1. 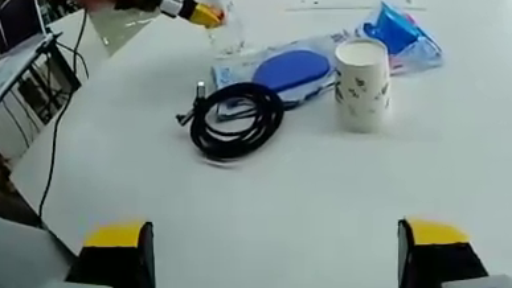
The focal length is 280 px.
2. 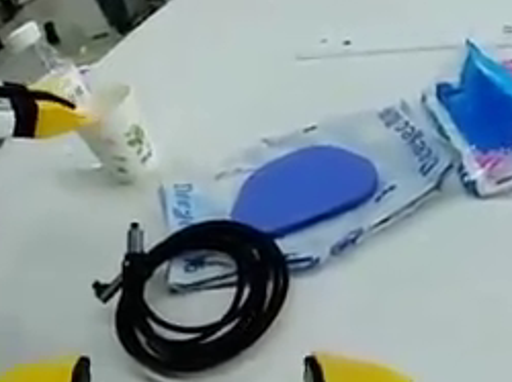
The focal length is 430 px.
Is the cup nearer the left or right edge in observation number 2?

left

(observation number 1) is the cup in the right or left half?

right

